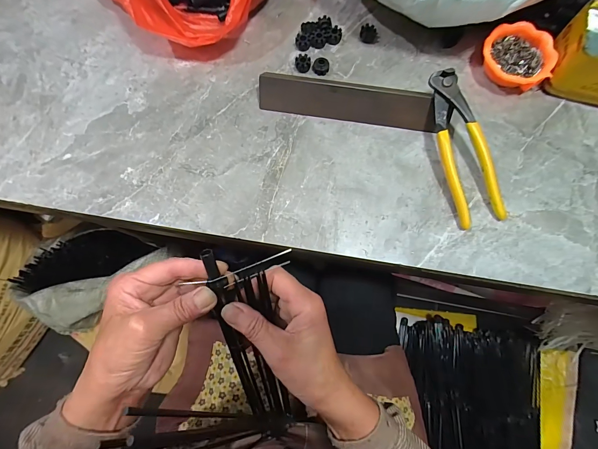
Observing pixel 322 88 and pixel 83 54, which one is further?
pixel 83 54

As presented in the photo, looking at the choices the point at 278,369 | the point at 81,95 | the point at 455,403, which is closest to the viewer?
the point at 278,369

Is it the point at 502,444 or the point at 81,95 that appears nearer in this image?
the point at 81,95

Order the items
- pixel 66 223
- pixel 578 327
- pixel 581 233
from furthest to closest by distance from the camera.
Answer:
pixel 578 327 → pixel 66 223 → pixel 581 233

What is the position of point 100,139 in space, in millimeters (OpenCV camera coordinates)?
(-235, -100, 373)

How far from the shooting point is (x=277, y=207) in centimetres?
34.6

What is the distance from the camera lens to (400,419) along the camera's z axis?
0.971 ft

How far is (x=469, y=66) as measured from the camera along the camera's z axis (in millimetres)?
385

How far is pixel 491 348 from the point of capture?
3.258 feet

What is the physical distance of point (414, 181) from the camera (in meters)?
0.350

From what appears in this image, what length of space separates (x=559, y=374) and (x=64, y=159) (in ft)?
4.543

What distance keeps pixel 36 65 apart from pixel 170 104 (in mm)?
189

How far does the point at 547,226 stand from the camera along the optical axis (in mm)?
337

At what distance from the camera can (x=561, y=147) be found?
0.362 meters

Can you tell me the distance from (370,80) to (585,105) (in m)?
0.262

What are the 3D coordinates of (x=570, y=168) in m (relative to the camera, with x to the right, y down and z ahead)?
(0.307, -0.064, 0.356)

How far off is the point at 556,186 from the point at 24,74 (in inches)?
25.59

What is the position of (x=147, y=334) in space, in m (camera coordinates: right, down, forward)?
(-0.115, 0.083, 0.238)

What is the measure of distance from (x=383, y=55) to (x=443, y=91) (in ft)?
0.339

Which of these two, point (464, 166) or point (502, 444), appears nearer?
point (464, 166)

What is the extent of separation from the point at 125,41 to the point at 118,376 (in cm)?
39.8

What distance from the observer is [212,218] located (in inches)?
13.55

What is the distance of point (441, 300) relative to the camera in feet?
3.594
